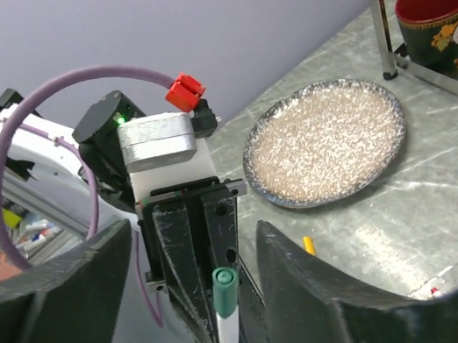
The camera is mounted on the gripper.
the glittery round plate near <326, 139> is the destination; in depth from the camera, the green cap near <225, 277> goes farther
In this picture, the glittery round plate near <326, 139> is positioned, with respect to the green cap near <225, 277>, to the right.
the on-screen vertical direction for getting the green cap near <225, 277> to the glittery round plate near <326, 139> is up
